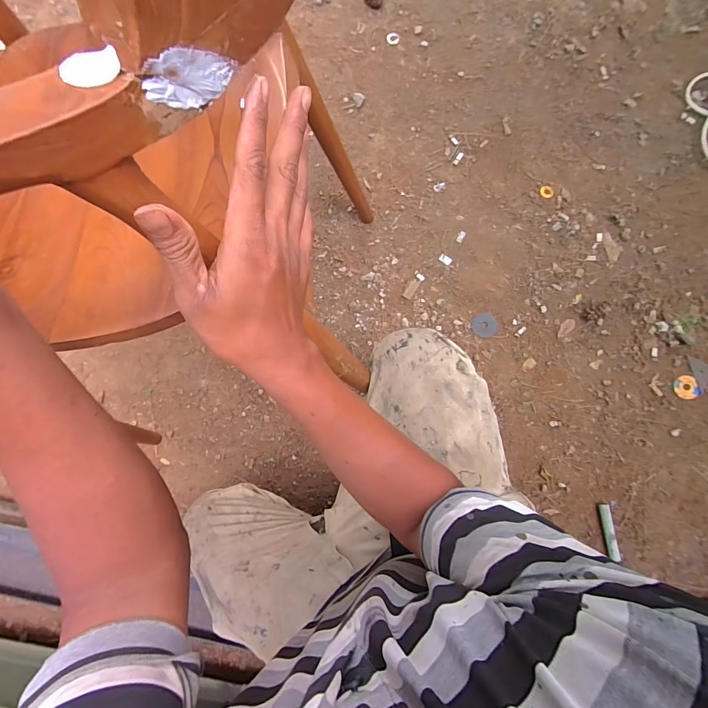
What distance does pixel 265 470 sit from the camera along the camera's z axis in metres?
0.859

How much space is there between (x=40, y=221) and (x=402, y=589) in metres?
0.534

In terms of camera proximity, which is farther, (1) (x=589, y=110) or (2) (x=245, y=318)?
(1) (x=589, y=110)

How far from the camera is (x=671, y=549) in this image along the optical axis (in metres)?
0.763

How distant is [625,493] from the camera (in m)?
0.790

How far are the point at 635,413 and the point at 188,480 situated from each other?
106.3 cm

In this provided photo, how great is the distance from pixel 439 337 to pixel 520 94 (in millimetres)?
791

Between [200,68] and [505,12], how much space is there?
1.190 metres

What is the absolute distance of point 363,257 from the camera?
2.981 feet

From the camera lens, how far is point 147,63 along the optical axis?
16.4 centimetres

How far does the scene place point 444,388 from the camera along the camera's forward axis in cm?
50.7

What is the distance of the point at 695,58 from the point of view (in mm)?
908

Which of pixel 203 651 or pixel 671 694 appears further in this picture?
pixel 203 651

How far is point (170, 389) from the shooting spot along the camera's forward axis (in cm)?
91.4

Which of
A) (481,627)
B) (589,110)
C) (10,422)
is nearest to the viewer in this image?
(481,627)

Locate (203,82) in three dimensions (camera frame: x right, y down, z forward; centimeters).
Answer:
(-7.7, -14.0, 18.9)

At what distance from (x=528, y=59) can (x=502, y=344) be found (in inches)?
30.30

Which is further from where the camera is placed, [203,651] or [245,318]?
[203,651]

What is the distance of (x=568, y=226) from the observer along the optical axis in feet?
2.830

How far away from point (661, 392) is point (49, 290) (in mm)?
1127

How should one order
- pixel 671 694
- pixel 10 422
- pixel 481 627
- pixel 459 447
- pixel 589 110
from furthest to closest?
pixel 589 110 > pixel 459 447 > pixel 10 422 > pixel 481 627 > pixel 671 694

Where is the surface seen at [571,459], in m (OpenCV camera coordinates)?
(0.496, 0.239, 0.804)

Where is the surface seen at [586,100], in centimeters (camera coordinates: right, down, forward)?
(59.8, -65.1, 91.8)
